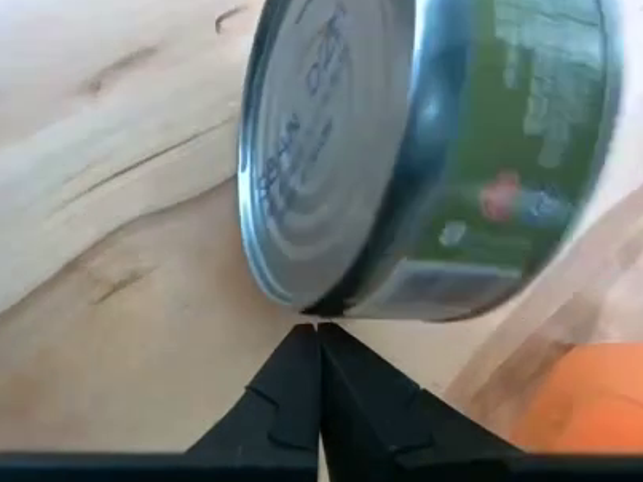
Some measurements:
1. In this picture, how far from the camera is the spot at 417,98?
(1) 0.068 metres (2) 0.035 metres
(1) 0.068 metres
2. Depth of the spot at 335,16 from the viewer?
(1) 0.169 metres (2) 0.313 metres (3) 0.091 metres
(3) 0.091 metres
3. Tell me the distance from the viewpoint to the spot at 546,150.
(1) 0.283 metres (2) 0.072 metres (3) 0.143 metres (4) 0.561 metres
(2) 0.072 metres
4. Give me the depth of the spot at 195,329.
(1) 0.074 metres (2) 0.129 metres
(2) 0.129 metres
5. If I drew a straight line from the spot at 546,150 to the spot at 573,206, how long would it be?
0.011 metres
